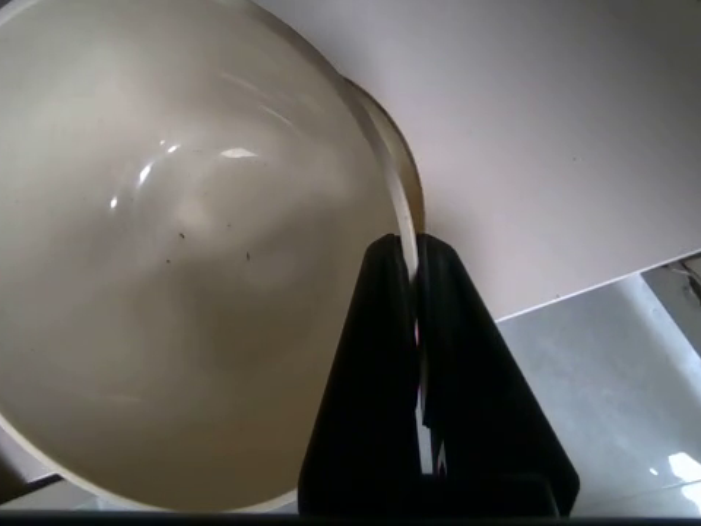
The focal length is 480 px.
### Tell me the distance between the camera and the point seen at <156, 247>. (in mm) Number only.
188

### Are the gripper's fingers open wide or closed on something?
Closed on a rim

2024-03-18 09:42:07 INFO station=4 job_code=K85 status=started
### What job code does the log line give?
K85

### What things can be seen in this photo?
A bowl, black gripper fingers, a pale flat surface and a grey floor

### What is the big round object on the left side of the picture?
A cream-coloured bowl

